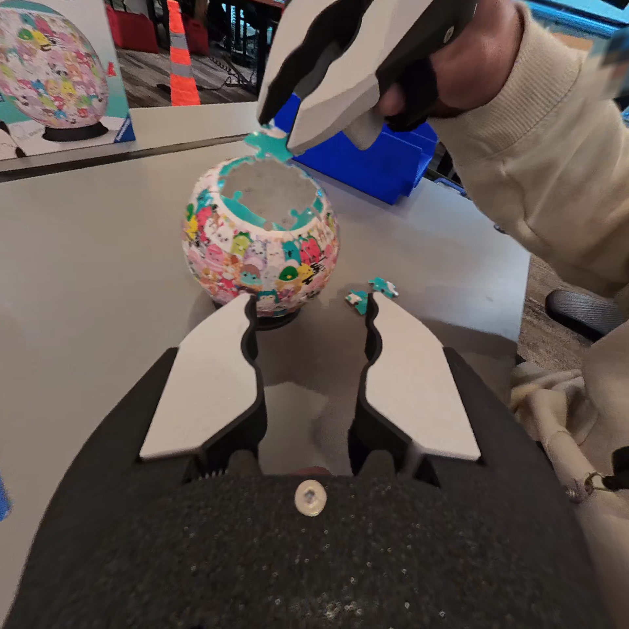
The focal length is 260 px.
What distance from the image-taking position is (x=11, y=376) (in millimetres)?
181

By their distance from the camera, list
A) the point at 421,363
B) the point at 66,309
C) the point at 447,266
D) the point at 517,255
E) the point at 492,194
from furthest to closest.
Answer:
the point at 517,255 > the point at 447,266 > the point at 492,194 > the point at 66,309 > the point at 421,363

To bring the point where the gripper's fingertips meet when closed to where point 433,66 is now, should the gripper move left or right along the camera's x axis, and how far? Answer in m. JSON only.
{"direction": "right", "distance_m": 0.073}

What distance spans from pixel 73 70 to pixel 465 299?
580 mm

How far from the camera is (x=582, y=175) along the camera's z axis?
21.1cm

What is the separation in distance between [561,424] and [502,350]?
9.7cm

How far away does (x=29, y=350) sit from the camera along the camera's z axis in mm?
195

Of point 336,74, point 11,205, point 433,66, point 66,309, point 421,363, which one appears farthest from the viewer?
point 11,205

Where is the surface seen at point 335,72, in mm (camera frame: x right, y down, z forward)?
(11, -124, 135)

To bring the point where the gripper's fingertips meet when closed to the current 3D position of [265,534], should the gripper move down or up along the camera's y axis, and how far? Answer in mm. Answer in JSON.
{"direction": "down", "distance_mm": 47}

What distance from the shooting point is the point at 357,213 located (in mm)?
447

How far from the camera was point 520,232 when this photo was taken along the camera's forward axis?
0.864 ft

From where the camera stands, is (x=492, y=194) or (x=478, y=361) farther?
(x=478, y=361)

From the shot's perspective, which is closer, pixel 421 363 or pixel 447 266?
pixel 421 363

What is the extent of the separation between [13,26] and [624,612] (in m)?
0.692

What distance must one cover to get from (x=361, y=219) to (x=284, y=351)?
11.38 inches

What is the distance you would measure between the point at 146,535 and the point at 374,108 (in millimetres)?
209

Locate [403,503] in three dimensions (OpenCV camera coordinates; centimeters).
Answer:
(1.6, 3.4, 4.8)

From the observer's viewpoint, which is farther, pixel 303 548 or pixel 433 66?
pixel 433 66

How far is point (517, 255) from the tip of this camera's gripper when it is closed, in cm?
51.3

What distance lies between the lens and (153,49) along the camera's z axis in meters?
3.185

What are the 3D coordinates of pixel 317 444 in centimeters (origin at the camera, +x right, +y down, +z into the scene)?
(0.2, 9.8, 19.9)

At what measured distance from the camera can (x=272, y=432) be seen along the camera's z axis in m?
0.197

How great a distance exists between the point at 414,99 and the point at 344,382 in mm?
207

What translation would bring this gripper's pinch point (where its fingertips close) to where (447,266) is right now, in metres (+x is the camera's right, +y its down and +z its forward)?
(0.205, -0.063, 0.260)

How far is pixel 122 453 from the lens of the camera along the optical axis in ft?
0.196

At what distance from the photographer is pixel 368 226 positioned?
16.78 inches
